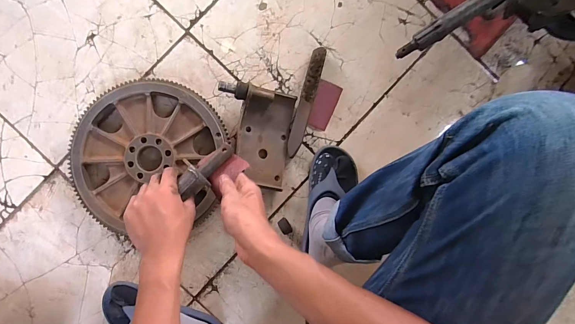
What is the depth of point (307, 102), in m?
0.633
